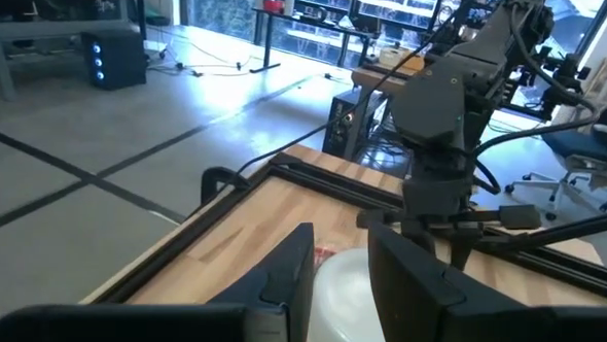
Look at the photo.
What's the camera's distance to the point at <48, 166> (feet)? A rough figure will do.
7 ft

Find the depth of the point at <281, 87>. Use feet. A rough figure will do.
14 ft

Work out which of the point at <605, 171> and the point at <66, 50> is closer to the camera.
the point at <605, 171>

What's the as-the-crow-flies distance from the point at <77, 97> to the point at <48, 166> (feet)? A rough figure will do.
4 ft

Is the point at <77, 97> more remote from the camera than the point at <78, 283>?
yes

What's the spatial distance between the point at <78, 283> and the point at <281, 87> (feet)? A rough figure will do.
11 ft

I'd like the distance from the camera to the point at <213, 133>. Use feet. A rough figure will do.
10 ft

